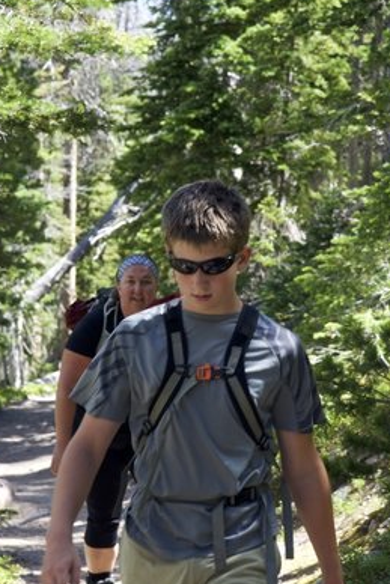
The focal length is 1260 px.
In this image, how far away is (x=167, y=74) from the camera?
1997cm

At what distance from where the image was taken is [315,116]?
17.5m

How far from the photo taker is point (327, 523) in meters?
3.68

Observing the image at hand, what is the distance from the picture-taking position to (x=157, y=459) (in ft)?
11.6

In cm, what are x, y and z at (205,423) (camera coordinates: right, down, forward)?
(3, 37, 350)

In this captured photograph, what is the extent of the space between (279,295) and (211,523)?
14952 millimetres

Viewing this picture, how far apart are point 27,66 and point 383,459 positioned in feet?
65.9

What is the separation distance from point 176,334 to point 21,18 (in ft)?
27.8

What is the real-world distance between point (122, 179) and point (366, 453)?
38.7ft

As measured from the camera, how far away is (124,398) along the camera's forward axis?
142 inches

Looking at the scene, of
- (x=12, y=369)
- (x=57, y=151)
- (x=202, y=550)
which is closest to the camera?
(x=202, y=550)

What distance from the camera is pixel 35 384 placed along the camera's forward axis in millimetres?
36651

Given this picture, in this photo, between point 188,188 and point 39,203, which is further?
point 39,203

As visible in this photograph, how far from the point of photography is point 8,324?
94.7 feet

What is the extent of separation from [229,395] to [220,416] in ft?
0.21

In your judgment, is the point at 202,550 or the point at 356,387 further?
the point at 356,387

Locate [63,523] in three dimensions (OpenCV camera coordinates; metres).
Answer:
(-0.36, 0.64, 3.47)

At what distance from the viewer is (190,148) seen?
19.5m

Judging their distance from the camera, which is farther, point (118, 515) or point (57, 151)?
point (57, 151)

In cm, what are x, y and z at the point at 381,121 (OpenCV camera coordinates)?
(179, -164, 1203)

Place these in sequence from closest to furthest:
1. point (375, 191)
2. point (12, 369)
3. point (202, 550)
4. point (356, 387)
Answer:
point (202, 550) < point (356, 387) < point (375, 191) < point (12, 369)

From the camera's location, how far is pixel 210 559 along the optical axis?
349 centimetres

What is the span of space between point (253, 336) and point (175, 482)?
0.47 metres
